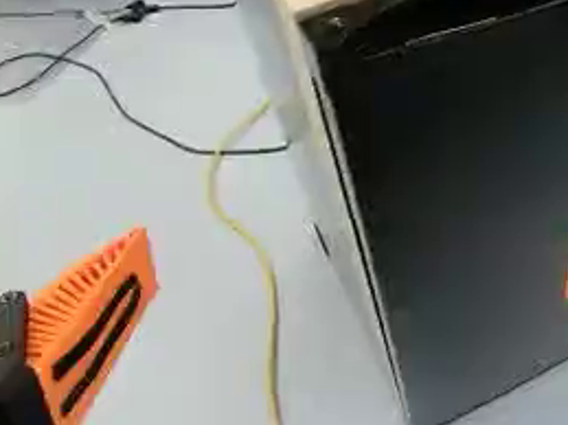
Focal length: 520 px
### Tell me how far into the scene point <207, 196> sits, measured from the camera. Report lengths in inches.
49 in

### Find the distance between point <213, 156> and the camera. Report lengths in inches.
52 in

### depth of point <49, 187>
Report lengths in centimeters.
139 cm

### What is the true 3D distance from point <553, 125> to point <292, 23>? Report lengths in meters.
0.21 m

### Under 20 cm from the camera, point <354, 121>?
nope

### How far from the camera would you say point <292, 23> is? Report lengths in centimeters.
28 cm

